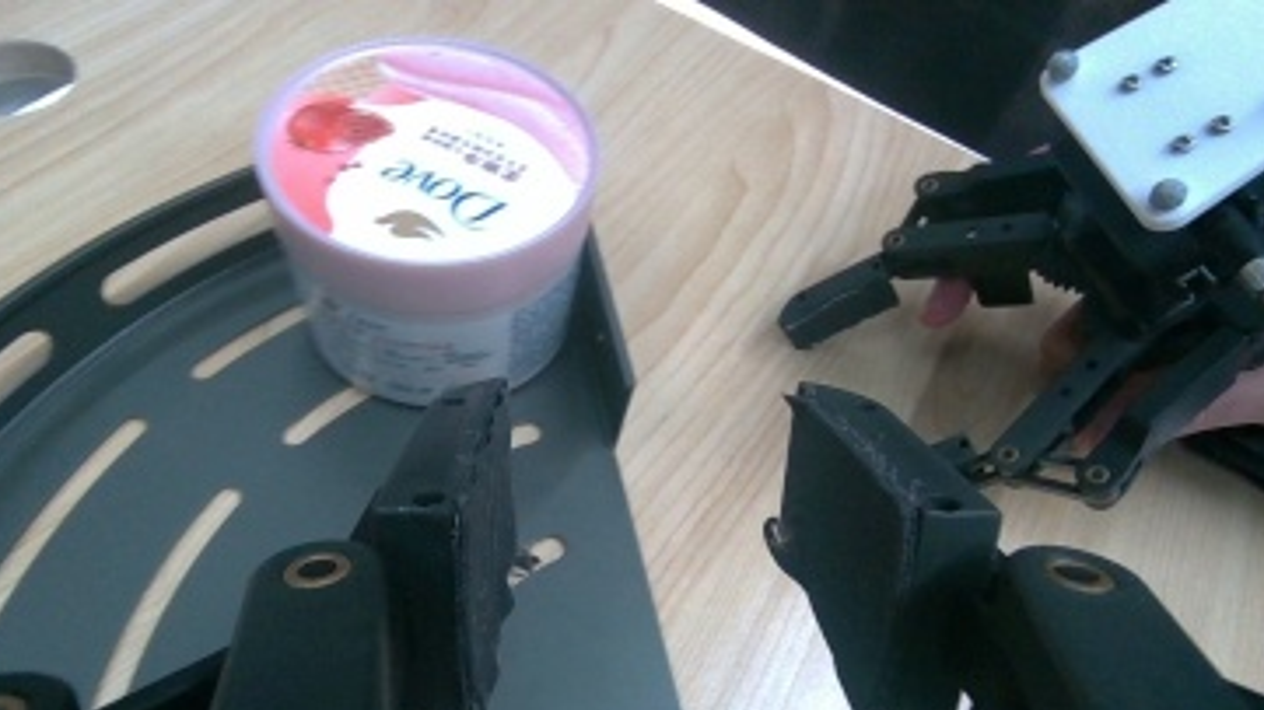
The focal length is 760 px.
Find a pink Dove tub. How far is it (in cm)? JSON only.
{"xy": [425, 141], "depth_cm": 21.4}
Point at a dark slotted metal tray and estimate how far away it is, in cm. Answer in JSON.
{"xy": [176, 449], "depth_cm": 23.1}
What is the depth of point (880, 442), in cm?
8.6
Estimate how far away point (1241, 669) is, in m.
0.239
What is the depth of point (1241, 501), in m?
0.273
